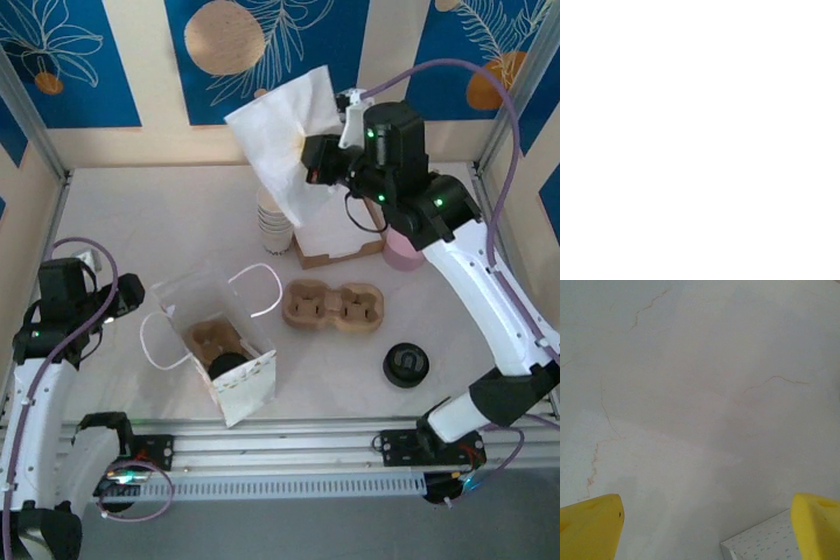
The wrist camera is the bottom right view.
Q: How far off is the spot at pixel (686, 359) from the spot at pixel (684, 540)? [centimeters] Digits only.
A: 22.9
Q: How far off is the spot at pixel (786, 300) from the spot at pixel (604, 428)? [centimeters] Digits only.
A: 38.8
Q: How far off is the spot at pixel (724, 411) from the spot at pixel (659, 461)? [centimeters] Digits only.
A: 11.1
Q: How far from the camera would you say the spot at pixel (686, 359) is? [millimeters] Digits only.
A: 320
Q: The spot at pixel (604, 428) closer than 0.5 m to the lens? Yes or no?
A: Yes
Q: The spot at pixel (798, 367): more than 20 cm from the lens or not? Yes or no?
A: Yes
